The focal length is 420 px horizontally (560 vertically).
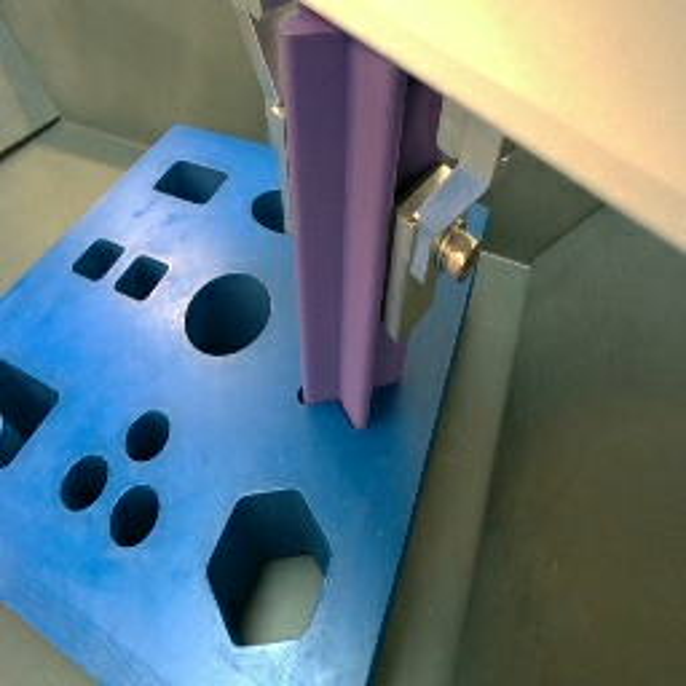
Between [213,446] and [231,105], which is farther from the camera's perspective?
[231,105]

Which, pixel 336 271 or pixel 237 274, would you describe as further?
pixel 237 274

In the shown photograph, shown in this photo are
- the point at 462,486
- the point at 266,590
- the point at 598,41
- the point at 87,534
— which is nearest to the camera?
the point at 598,41

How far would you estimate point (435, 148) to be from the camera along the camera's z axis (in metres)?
0.112

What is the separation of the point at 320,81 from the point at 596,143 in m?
0.064

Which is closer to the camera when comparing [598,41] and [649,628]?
[598,41]

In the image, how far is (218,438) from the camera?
173 mm

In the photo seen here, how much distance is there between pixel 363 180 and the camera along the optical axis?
11.3 cm

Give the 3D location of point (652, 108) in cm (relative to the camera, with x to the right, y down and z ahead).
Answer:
(4.6, -2.6, 6.0)

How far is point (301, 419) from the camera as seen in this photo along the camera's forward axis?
0.176 m

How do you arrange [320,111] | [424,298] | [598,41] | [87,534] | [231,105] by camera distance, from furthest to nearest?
[231,105] → [87,534] → [424,298] → [320,111] → [598,41]

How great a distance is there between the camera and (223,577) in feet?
0.534

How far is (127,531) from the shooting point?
0.165m

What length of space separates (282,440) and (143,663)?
0.073 m

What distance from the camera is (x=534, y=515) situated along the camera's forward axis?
0.586 ft

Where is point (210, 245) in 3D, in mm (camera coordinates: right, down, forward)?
(-71, -42, 237)

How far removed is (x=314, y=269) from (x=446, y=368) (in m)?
0.081

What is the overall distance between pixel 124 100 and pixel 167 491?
372 millimetres

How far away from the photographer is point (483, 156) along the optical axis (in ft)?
0.299

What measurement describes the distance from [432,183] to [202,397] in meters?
0.121

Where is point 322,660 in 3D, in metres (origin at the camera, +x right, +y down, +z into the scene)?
(-0.004, 0.076, 0.132)

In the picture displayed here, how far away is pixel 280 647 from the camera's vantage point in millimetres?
134

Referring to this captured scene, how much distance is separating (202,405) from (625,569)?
164 millimetres
